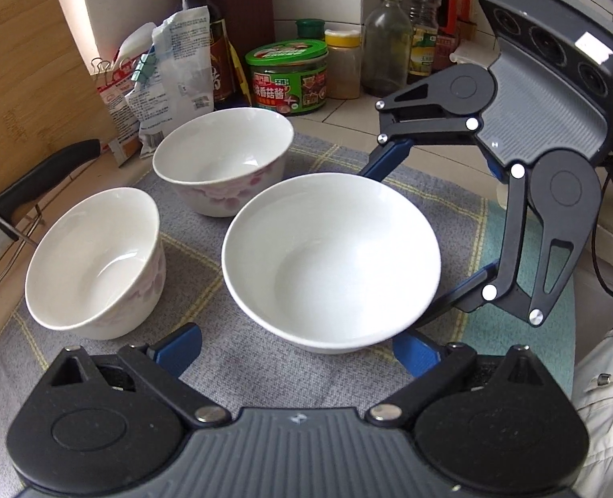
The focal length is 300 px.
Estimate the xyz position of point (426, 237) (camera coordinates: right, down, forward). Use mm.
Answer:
(64, -6, 150)

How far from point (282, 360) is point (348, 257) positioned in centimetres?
7.4

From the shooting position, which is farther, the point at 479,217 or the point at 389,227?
the point at 479,217

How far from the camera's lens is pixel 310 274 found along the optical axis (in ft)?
0.592

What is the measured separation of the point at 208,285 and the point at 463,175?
26.2 cm

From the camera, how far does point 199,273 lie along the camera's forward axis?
0.201m

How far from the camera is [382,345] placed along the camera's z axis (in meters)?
0.165

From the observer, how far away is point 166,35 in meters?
0.239

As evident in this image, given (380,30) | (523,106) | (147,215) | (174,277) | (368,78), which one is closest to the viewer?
(523,106)

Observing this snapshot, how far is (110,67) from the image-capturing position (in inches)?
10.19

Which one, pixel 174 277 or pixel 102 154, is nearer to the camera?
pixel 174 277

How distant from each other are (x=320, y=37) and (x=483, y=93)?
30.5cm

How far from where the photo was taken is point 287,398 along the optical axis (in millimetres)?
148

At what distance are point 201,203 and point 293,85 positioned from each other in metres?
0.204

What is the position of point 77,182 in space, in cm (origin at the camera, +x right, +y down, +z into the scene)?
(-29.1, -8.7, 29.3)

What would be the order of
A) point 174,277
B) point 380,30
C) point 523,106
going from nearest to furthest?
point 523,106
point 174,277
point 380,30

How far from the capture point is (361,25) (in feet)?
1.108

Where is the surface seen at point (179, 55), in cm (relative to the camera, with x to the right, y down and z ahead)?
(-14.1, -22.0, 26.4)

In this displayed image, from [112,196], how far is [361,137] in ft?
0.837

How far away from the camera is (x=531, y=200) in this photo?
0.115 meters

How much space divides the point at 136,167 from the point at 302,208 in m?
0.237

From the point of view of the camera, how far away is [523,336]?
6.31 inches
